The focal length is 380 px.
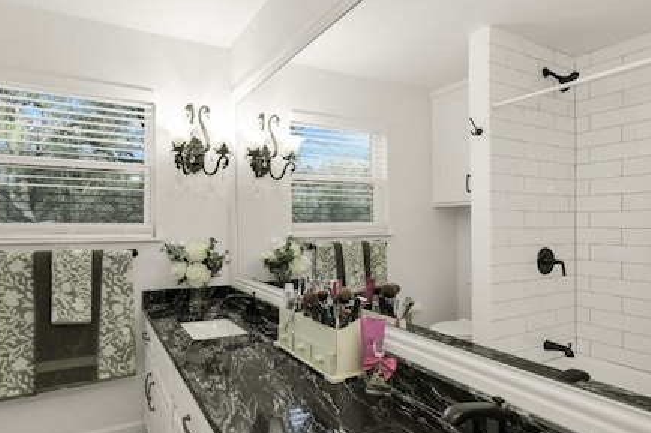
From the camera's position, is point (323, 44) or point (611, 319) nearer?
point (611, 319)

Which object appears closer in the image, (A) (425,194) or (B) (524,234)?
(B) (524,234)

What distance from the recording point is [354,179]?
5.02ft

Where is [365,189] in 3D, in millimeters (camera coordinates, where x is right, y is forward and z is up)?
(135, 1482, 99)

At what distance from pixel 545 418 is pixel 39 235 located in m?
2.30

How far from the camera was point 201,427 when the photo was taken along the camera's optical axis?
102 centimetres

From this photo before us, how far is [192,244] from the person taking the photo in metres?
2.22

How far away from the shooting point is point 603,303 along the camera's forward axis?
0.81 m

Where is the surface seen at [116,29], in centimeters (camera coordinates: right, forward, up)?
(-127, 216, 113)

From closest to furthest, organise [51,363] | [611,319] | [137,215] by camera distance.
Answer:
[611,319]
[51,363]
[137,215]

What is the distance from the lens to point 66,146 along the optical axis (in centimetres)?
200

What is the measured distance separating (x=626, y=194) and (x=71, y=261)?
7.34 ft

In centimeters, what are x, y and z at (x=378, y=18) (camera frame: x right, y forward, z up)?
(17, 139, 68)

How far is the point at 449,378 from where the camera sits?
1.05 metres

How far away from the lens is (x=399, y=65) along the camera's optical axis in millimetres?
1308

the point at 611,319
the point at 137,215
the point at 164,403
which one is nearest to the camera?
the point at 611,319

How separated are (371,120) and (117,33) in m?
1.77

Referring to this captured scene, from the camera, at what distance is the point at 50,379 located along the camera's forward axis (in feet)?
5.97

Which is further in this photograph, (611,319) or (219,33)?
(219,33)

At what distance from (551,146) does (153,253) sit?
2.07 metres

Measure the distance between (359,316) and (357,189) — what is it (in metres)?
0.50

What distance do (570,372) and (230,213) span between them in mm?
2021

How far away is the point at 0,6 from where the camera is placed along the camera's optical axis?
1.84 metres
